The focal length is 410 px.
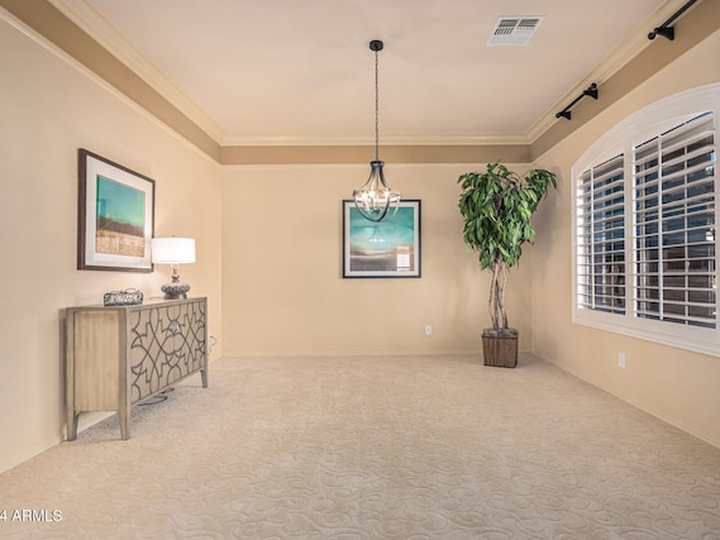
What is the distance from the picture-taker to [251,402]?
3.51 metres

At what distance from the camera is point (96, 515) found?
189cm

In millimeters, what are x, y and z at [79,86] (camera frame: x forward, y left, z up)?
(2897, 1925, 1261)

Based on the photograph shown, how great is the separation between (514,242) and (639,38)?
81.7 inches

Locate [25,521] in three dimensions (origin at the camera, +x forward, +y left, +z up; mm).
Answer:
(1856, 1459, -1102)

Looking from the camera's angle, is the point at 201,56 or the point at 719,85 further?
the point at 201,56

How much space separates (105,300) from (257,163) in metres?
3.08

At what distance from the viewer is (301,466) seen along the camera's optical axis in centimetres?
232

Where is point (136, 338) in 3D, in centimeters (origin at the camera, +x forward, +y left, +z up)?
(286, 152, -47)

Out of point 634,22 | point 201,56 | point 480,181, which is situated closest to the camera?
point 634,22

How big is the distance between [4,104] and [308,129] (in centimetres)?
319

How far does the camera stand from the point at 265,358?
17.4 feet

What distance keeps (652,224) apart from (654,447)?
5.19 ft

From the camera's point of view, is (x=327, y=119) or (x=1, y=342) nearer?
(x=1, y=342)

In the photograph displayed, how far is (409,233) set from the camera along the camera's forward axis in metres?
5.37

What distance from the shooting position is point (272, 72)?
3689 mm

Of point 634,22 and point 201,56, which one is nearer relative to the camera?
point 634,22

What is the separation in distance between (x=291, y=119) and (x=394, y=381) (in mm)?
3162

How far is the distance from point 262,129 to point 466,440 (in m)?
4.27

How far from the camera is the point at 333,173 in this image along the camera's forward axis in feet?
17.8

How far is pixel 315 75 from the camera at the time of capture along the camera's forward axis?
3.72m

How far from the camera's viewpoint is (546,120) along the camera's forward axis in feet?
15.4

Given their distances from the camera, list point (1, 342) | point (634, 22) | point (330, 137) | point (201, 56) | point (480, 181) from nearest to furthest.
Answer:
point (1, 342) < point (634, 22) < point (201, 56) < point (480, 181) < point (330, 137)
